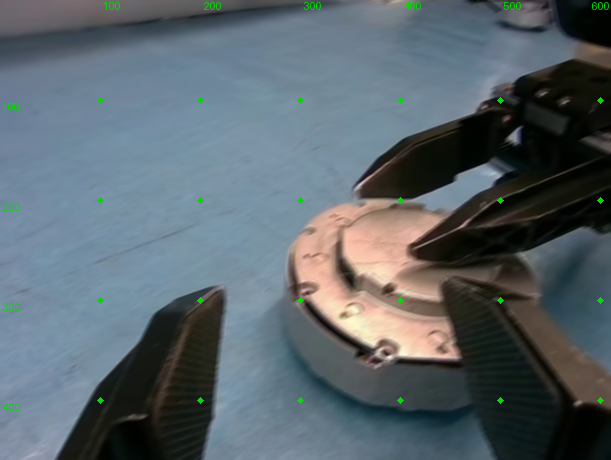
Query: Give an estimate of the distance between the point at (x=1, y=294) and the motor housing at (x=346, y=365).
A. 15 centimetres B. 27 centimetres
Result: A
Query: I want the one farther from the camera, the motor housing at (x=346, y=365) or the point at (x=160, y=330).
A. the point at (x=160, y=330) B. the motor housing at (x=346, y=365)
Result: B
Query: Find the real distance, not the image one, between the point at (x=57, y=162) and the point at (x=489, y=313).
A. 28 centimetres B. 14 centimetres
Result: A
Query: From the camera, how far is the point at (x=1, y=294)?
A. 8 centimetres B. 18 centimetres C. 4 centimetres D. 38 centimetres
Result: B
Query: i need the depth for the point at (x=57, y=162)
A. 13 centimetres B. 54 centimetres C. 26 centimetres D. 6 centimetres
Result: C
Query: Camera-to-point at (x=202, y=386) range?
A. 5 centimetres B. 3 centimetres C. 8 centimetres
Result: C
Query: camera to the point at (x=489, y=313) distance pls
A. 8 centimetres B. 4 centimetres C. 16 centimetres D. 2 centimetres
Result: A
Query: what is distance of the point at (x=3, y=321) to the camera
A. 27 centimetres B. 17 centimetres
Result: B
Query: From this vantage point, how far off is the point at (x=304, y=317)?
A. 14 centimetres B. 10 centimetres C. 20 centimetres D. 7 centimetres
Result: A
